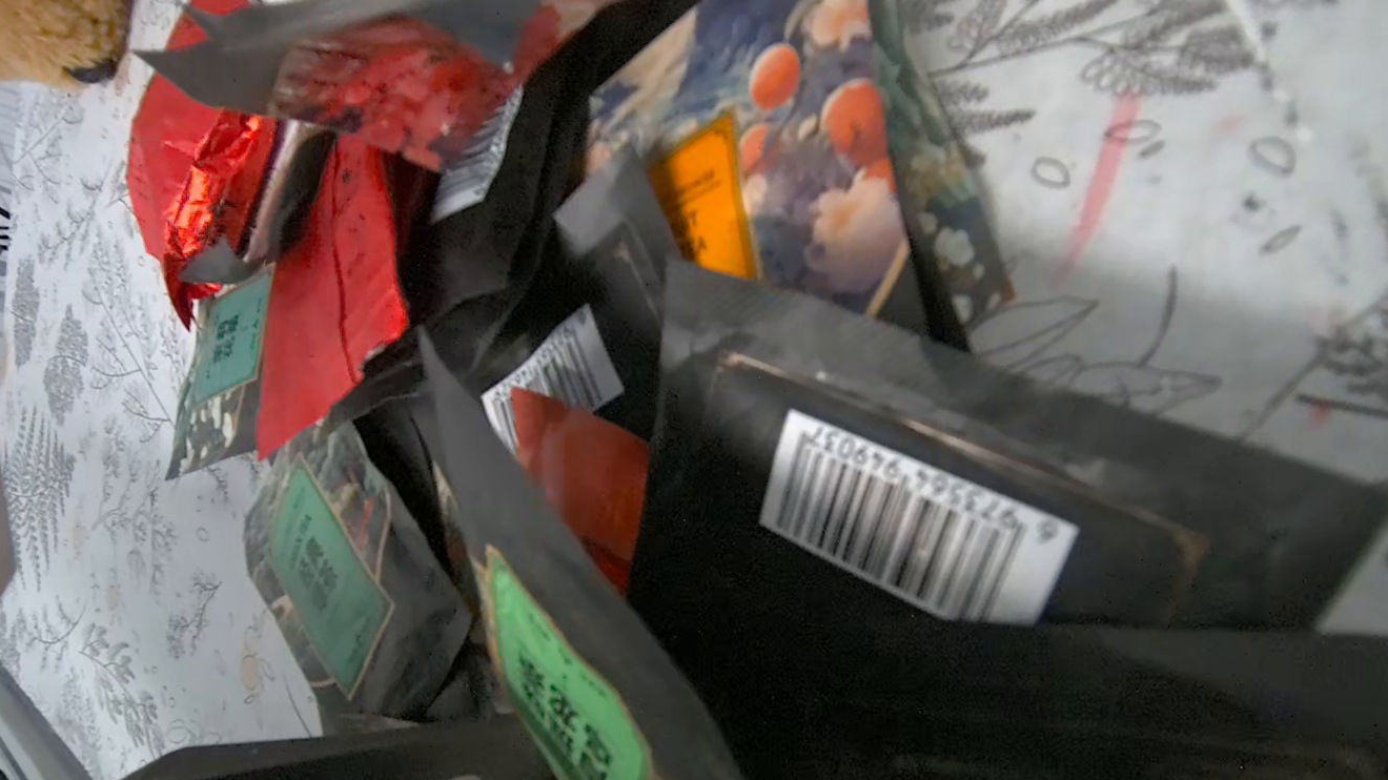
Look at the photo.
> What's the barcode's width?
16mm.
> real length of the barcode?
38mm.
